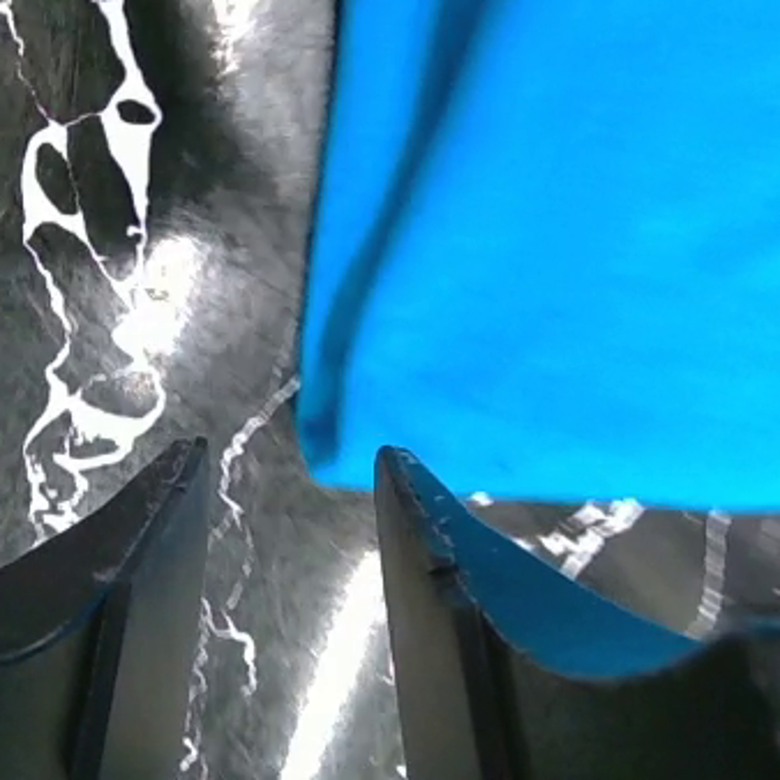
Q1. What side-to-side motion aligns the claw with the blue cloth at [677, 218] (mm)? Format: JSON Positive means left.
A1. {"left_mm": -76}

Q2. If the end effector travels 90 millimetres straight along where it's pointed, does it stop short of the blue cloth at [677, 218]? Format: JSON
A2. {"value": false}

